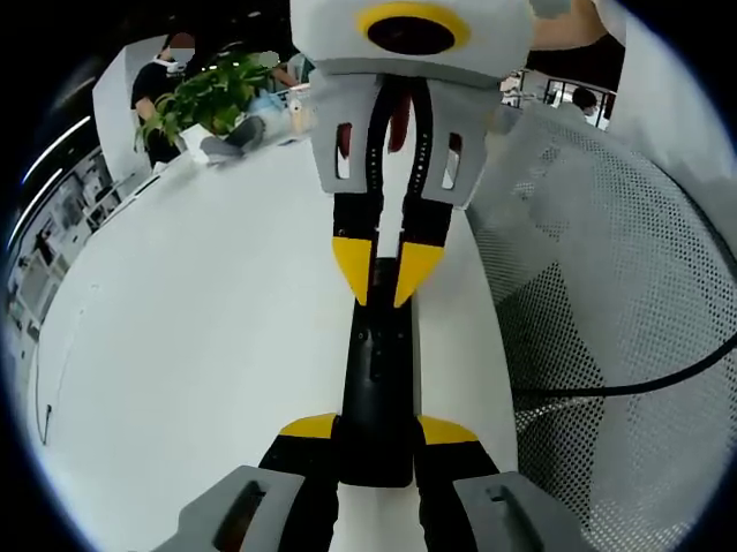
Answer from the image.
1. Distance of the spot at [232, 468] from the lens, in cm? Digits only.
9.4
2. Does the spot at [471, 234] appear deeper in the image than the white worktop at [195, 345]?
Yes.
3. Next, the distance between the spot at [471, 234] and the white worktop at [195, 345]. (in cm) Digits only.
26.8
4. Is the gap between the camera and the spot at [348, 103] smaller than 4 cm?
No.
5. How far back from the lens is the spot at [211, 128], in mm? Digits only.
424
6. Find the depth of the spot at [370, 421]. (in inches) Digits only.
4.3
